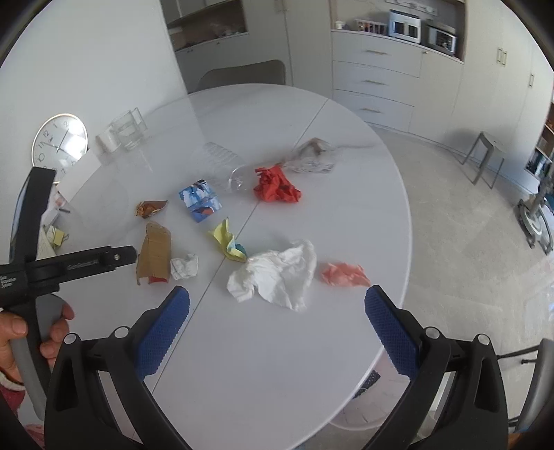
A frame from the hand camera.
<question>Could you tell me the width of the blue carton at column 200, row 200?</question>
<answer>5.0 cm</answer>
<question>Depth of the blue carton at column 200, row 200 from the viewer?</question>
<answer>31.7 cm</answer>
